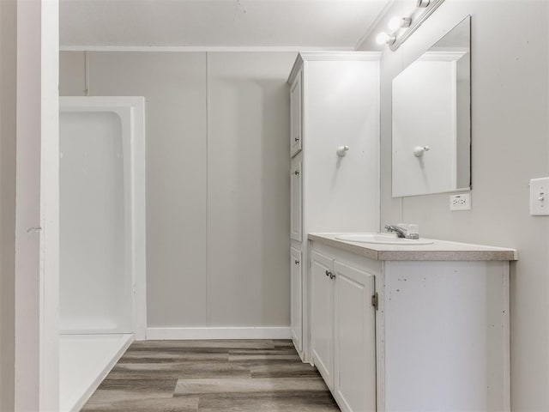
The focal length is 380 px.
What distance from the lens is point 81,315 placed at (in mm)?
3039

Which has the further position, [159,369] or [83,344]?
[83,344]

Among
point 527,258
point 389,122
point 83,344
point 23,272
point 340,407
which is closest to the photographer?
point 23,272

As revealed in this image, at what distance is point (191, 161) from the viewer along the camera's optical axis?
2.88 meters

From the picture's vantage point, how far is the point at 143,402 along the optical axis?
6.39 ft

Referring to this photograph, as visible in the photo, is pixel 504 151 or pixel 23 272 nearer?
pixel 23 272

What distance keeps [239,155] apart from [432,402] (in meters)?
2.09

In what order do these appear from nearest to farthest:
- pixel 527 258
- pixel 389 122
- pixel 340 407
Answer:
pixel 527 258 → pixel 340 407 → pixel 389 122

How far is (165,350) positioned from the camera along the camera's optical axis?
8.68 ft

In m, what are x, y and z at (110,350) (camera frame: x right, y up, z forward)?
(-1.13, -0.99, 2.58)

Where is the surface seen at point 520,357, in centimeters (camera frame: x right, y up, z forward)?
(82, -51, 125)

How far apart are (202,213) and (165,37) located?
131 cm

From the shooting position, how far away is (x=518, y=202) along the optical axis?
126cm

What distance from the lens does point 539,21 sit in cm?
117

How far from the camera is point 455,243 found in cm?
156

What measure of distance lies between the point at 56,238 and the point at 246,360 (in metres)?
1.80

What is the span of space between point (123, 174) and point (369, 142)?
1.85 m

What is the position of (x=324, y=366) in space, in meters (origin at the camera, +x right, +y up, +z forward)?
(0.27, -0.86, 2.02)

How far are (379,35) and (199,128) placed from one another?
1428 millimetres

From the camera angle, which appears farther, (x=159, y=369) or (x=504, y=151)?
(x=159, y=369)

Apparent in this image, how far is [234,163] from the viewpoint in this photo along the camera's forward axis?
9.48 ft

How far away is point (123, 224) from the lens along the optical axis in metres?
2.99

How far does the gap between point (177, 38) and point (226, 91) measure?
50 cm
